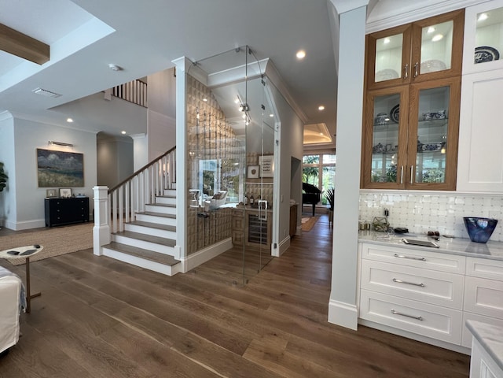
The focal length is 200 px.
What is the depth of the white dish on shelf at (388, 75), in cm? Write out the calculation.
Edges: (374, 76), (399, 73)
Real size ≈ 24.8 cm
Size in pixels = √((399 - 374)² + (76 - 73)²) = 25 px
Distance = focal length × real size / size in pixels = 200 × 24.8 / 25 = 198.4 cm
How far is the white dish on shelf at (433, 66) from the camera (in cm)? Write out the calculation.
Edges: (420, 67), (445, 63)
Real size ≈ 23.5 cm
Size in pixels = √((445 - 420)² + (67 - 63)²) = 25 px
Distance = focal length × real size / size in pixels = 200 × 23.5 / 25 = 188.0 cm
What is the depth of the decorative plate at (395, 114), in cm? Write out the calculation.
Edges: (397, 103), (396, 123)
Real size ≈ 19.8 cm
Size in pixels = √((397 - 396)² + (123 - 103)²) = 20 px
Distance = focal length × real size / size in pixels = 200 × 19.8 / 20 = 198.0 cm
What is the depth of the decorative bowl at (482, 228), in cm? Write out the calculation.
Edges: (463, 220), (498, 220)
Real size ≈ 31.5 cm
Size in pixels = 498 - 463 = 35 px
Distance = focal length × real size / size in pixels = 200 × 31.5 / 35 = 180.0 cm
